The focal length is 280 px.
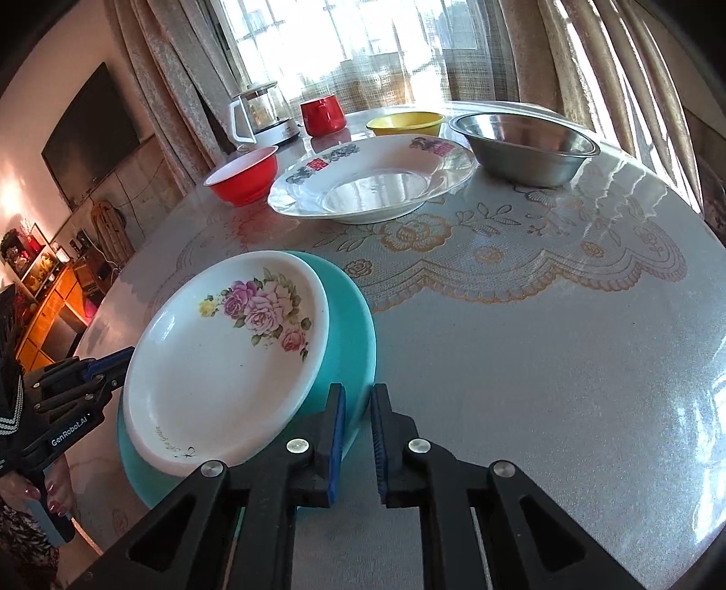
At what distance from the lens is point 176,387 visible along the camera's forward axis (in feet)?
0.48

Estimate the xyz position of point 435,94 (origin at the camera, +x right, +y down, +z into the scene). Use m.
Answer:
(0.279, -0.791, 0.735)

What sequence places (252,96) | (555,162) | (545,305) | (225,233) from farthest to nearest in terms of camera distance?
(252,96) → (225,233) → (555,162) → (545,305)

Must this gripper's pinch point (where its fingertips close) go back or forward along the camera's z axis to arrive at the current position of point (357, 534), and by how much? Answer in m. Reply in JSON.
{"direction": "back", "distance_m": 0.038}

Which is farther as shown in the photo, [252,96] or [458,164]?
[252,96]

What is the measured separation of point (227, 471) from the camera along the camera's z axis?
0.210 feet

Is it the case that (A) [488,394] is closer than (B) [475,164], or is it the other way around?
(A) [488,394]

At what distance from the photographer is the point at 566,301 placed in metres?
0.13

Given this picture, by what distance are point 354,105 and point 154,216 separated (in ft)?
4.04

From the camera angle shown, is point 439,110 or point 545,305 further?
point 439,110

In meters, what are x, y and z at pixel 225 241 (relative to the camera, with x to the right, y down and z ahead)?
(-0.149, -0.082, 0.280)

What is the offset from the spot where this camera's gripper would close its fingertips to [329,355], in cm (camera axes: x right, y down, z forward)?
(-1.5, -1.7, 0.2)

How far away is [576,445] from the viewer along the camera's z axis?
0.287ft

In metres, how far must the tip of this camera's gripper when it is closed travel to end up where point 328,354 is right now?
0.02

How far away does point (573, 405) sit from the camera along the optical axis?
3.90 inches

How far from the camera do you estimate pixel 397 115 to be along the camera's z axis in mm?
356

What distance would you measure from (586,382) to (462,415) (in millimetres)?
71

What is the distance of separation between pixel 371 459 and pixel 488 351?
0.253ft

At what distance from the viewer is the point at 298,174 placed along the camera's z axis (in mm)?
270

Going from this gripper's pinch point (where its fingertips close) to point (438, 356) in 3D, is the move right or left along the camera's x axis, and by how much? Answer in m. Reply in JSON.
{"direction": "right", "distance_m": 0.040}

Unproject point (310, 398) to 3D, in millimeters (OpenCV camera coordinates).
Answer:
(-21, 37, 118)

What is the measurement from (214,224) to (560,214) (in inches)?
15.61

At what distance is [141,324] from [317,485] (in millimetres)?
277

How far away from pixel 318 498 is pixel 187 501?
0.119 ft

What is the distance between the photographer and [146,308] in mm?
245

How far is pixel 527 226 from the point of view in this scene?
0.596 ft

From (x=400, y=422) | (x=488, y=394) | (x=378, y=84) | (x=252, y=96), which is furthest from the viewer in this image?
(x=378, y=84)
